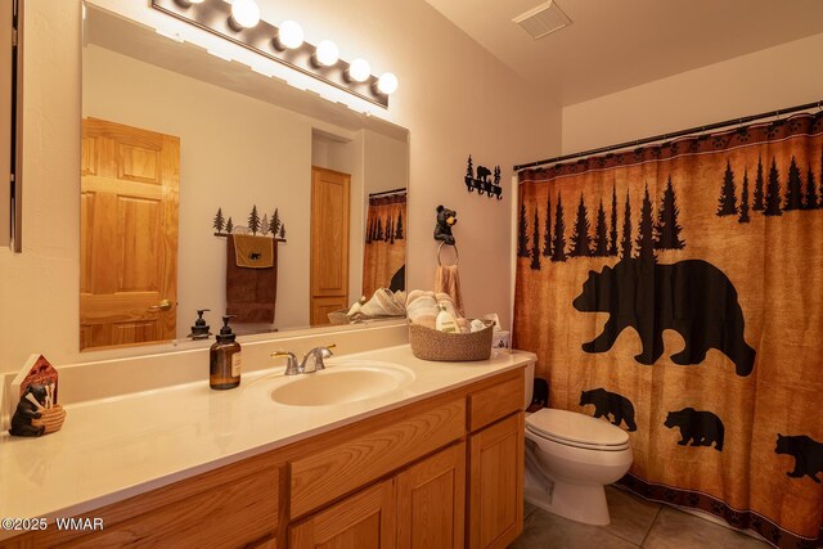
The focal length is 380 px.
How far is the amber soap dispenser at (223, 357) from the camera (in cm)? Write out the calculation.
Opposite edges: (226, 315), (224, 389)
Actual span ≈ 20.7 cm
Span in the image = √((226 - 224)² + (389 - 315)²) = 74 px
Distance from the camera = focal length · actual span / span in the image = 380 · 20.7 / 74 = 106.3 cm
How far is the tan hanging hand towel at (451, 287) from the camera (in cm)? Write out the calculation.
Opposite edges: (454, 264), (461, 316)
Actual span ≈ 25.9 cm
Span in the image = √((461 - 454)² + (316 - 264)²) = 52 px
Distance from the camera = focal length · actual span / span in the image = 380 · 25.9 / 52 = 189.3 cm
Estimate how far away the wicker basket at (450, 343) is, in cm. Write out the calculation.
Opposite edges: (409, 342), (492, 344)
Actual span ≈ 31.9 cm
Span in the image = √((492 - 409)² + (344 - 342)²) = 83 px
Distance from the camera = focal length · actual span / span in the image = 380 · 31.9 / 83 = 146.0 cm
